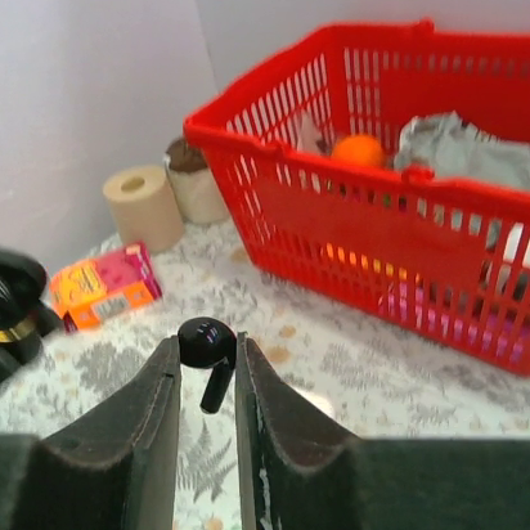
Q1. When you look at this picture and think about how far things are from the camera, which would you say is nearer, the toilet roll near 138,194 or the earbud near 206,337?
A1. the earbud

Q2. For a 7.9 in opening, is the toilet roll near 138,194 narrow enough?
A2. yes

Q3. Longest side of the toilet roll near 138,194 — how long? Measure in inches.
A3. 5.6 in

